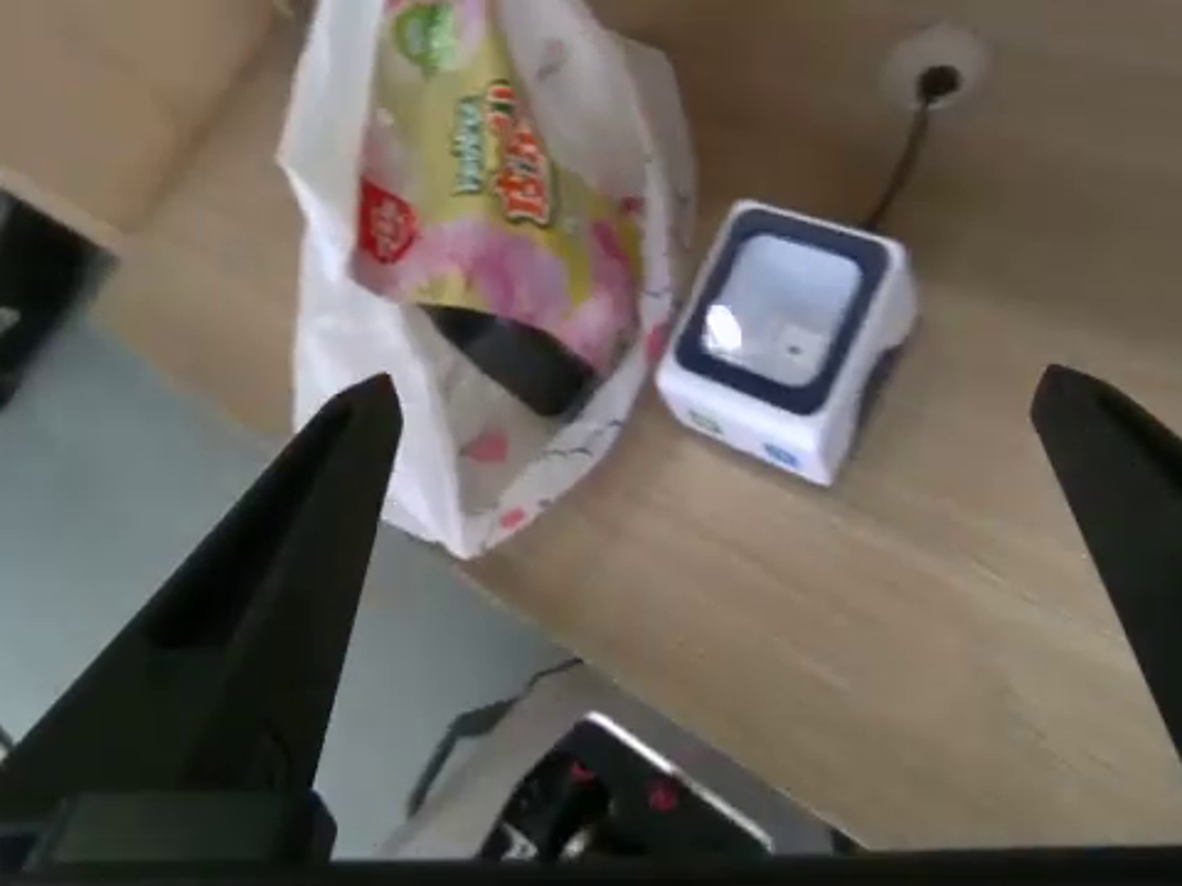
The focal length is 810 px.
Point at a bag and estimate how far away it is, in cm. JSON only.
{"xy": [486, 143], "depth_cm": 38.5}
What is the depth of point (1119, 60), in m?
0.44
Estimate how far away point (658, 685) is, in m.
0.41
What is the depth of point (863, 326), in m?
0.37
